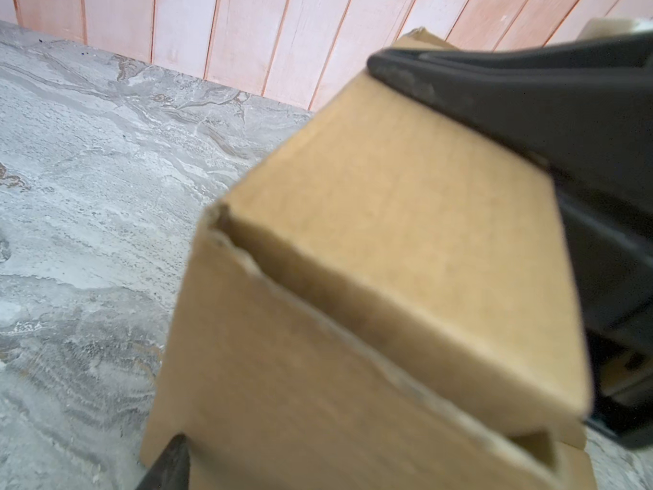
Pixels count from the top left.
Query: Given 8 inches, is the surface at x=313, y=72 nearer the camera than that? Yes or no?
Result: no
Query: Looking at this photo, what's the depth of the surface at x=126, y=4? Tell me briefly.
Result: Roughly 12.7 inches from the viewpoint.
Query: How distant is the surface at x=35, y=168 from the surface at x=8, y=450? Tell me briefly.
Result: Around 7.0 inches.
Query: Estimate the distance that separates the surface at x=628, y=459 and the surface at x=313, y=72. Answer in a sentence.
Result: I'd say 18.0 inches.
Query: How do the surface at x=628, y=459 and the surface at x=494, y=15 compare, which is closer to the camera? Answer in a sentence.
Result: The surface at x=628, y=459 is closer to the camera.
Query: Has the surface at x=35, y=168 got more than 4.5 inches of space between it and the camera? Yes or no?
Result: yes
